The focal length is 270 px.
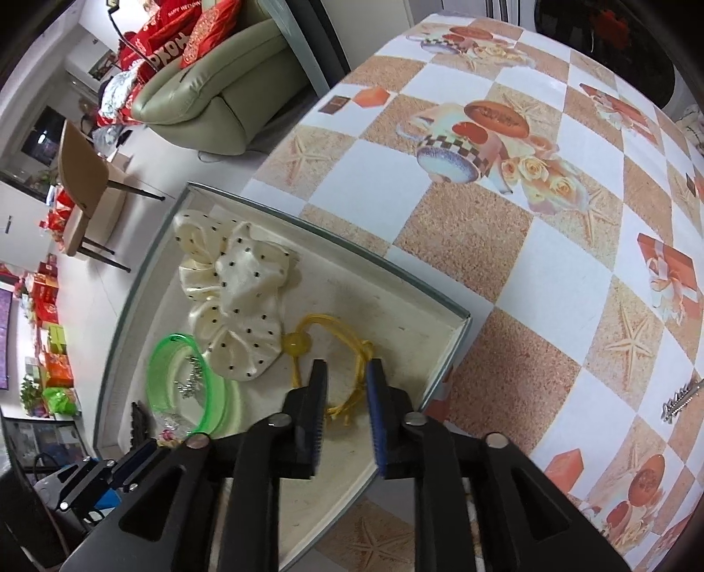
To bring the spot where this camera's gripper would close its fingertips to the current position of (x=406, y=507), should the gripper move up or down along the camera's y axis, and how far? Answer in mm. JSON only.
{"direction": "down", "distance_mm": 78}

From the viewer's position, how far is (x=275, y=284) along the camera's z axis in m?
0.140

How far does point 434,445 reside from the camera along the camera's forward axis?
66 millimetres

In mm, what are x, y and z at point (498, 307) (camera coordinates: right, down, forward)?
(80, 4, 126)

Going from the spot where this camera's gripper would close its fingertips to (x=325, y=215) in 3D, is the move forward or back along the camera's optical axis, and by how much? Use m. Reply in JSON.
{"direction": "forward", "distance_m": 0.038}

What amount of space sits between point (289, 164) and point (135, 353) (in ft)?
0.693

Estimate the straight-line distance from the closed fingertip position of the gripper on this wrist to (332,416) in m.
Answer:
0.025

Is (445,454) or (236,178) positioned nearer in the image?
(445,454)

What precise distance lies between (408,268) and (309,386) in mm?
83

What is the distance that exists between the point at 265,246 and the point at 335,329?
58 millimetres

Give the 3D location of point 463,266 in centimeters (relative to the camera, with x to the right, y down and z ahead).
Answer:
(6.4, -1.8, 13.6)

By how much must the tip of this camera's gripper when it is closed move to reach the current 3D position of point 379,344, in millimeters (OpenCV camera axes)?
(17, -14, 9)

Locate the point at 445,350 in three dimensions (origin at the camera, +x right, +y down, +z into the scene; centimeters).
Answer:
(5.0, 2.5, 12.7)

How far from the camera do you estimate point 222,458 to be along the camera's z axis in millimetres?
66

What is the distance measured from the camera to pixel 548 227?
0.405 feet

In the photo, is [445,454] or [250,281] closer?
[445,454]

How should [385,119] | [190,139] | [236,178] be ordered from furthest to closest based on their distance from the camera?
[236,178]
[190,139]
[385,119]

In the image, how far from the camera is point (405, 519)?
11.4cm

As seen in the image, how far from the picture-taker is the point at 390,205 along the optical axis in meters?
0.155

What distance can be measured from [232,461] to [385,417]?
0.163 ft

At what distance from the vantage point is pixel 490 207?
0.137 metres

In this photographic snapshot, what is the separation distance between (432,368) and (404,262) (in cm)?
5.9

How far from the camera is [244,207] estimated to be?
153 millimetres

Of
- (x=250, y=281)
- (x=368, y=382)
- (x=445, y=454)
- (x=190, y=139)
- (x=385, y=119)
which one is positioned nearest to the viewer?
(x=445, y=454)

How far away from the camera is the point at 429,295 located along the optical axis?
10.9 centimetres

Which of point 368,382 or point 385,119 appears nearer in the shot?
point 368,382

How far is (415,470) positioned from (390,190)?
149mm
